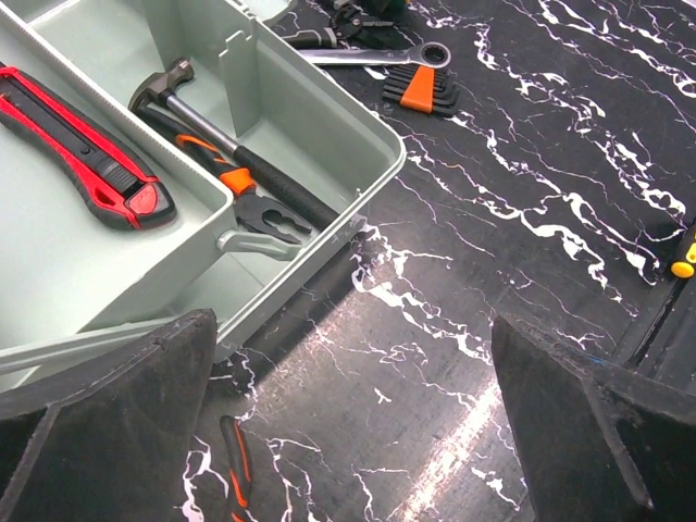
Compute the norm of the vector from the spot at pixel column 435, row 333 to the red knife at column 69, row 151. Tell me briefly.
Estimated: 29.0 cm.
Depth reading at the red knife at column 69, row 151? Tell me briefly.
I'd say 26.8 cm.
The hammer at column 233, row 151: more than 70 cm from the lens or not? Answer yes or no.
no
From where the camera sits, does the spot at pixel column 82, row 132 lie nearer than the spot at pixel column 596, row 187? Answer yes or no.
yes
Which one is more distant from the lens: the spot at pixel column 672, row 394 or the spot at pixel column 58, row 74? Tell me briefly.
The spot at pixel column 58, row 74 is more distant.
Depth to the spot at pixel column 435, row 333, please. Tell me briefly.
Its depth is about 39.2 cm.
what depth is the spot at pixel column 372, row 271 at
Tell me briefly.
Close to 40.9 cm.
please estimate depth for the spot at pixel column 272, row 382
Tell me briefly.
Its depth is about 37.2 cm.
